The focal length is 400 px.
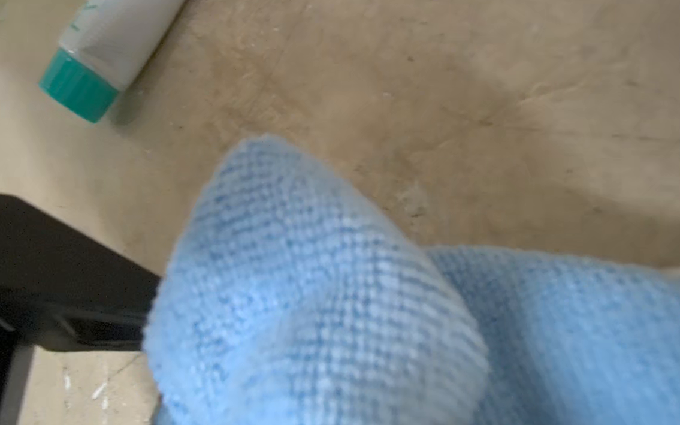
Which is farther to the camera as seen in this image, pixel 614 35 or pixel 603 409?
pixel 614 35

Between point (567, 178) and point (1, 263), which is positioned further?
point (567, 178)

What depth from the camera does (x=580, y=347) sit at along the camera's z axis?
0.07 metres

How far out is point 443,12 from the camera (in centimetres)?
13.4

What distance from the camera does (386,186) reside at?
128mm

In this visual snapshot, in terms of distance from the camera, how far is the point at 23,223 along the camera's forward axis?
0.08 m

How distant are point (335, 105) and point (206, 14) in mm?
88

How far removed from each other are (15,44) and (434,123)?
0.995ft

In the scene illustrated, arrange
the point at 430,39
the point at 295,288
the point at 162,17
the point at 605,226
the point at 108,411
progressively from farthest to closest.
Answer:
the point at 162,17, the point at 108,411, the point at 430,39, the point at 605,226, the point at 295,288

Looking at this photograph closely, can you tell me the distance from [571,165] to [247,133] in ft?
0.37

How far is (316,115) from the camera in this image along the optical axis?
0.15 metres

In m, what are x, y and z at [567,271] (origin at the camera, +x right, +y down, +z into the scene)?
(0.040, 0.010, 0.072)

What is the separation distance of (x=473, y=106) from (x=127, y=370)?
161 millimetres

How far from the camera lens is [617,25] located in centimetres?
11.0

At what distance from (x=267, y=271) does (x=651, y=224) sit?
90 mm

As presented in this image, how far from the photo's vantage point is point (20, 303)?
8.0cm

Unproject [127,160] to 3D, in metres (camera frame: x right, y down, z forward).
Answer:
(-0.101, -0.022, 0.192)

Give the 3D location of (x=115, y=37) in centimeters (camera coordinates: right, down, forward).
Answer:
(-9.8, -7.0, 17.9)

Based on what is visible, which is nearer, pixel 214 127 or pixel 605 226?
pixel 605 226

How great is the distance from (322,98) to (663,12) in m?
0.10

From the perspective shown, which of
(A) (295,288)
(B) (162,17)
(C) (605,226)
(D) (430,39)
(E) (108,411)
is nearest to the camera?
(A) (295,288)

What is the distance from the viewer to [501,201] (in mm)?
112

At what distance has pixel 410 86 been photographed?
0.13m
